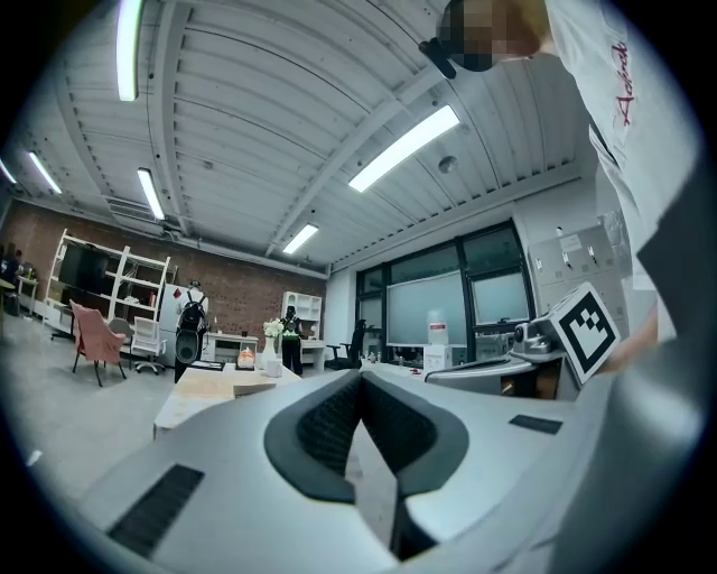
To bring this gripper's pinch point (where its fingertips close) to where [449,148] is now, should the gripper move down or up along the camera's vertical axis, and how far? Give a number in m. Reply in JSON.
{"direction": "up", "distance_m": 1.585}

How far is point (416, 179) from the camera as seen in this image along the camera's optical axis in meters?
1.952

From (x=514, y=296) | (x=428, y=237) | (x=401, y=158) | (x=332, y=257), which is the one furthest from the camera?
(x=332, y=257)

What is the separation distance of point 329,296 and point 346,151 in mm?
3844

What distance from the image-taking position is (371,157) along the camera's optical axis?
5.462 ft

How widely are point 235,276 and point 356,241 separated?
9.914ft

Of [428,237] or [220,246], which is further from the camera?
[220,246]

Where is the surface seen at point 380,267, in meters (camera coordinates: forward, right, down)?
(4.147, 0.556, -0.460)

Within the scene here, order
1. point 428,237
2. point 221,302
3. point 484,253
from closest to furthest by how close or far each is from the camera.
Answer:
point 484,253 < point 428,237 < point 221,302

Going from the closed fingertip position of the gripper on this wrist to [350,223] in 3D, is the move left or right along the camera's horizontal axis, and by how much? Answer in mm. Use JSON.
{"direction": "left", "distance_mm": 152}

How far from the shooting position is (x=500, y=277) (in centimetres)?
215.5

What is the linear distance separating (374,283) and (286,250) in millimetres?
2191

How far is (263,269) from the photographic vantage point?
404.0cm

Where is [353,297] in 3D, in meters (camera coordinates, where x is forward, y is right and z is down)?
(4.371, -0.116, 0.307)

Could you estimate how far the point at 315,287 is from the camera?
16.221 feet

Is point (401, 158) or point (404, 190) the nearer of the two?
point (401, 158)

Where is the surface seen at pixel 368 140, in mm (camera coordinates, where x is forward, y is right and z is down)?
(1462, 107, -1536)

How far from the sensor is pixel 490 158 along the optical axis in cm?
143.7

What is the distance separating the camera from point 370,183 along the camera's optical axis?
5.410 feet

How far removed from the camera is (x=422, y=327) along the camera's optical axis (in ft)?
9.766

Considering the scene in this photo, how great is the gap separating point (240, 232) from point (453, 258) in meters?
4.357

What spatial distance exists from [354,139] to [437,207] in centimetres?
176.1

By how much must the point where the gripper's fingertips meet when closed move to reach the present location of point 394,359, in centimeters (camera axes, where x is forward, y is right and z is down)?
(315.4, 75.0, 145.5)

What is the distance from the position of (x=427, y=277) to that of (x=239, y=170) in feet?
11.626

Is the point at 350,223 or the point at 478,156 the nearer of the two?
the point at 478,156

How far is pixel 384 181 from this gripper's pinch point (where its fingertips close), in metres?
2.422

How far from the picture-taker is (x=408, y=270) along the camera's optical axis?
3572 millimetres
